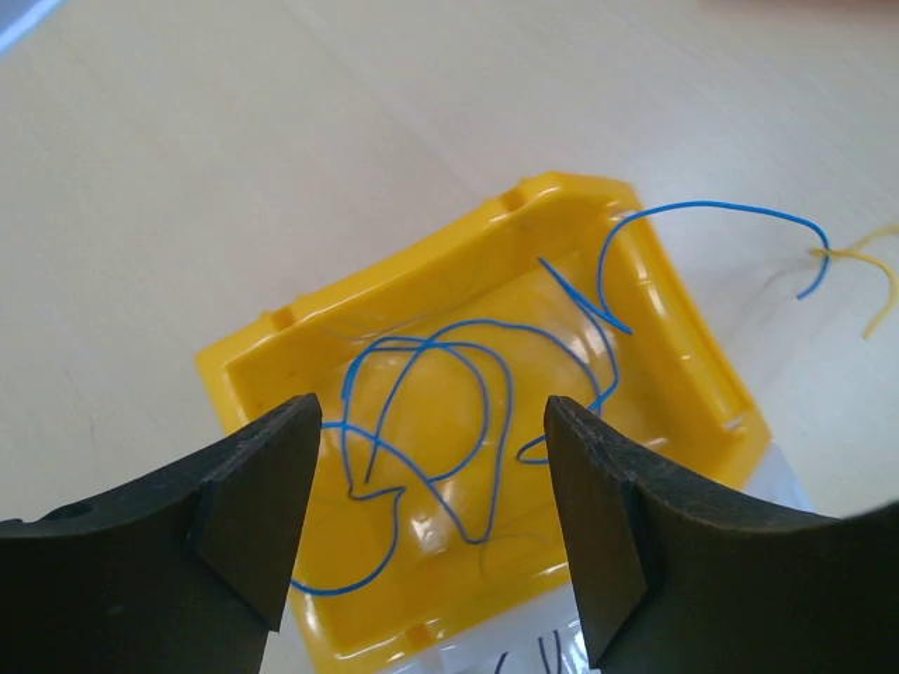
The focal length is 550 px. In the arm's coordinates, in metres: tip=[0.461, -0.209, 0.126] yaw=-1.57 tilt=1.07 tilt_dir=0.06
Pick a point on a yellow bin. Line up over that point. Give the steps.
Yellow bin: pixel (681, 400)
Where the gripper would land: (468, 421)
Gap right in the image ~ 0.088 m
Gap up in the image ~ 0.006 m
Image right, in the arm's axes = (cos(yaw), sin(yaw)) = (cos(-1.57), sin(-1.57)) = (0.001, -1.000)
Image up, in the arm's axes = (-sin(yaw), cos(yaw)) = (1.000, 0.001)
Move = gap right * image right + gap up * image up = 0.088 * (0.001, -1.000) + 0.006 * (1.000, 0.001) = (0.006, -0.088) m
Goal = tip + move = (0.461, -0.209) + (0.006, -0.088) = (0.467, -0.297) m
Distance to move = sqrt(0.006**2 + (-0.088)**2) = 0.088 m
Lined up before the move (within 0.02 m)? 0.088 >= 0.02, so no
